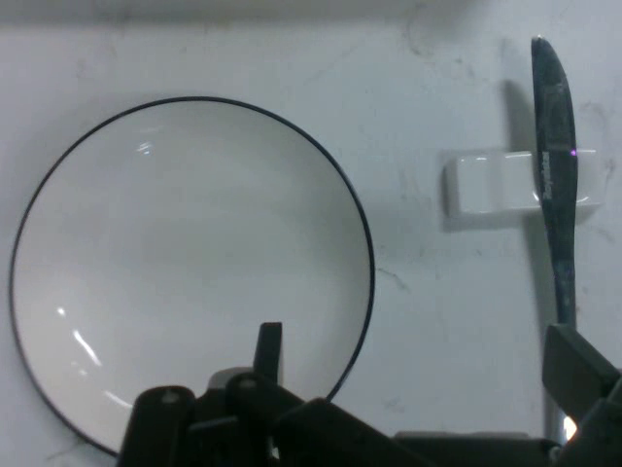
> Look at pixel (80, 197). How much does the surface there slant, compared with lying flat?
27°
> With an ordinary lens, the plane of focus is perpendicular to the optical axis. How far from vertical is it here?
82°
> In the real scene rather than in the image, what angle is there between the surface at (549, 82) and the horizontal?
11°
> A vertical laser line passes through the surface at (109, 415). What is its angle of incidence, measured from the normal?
43°
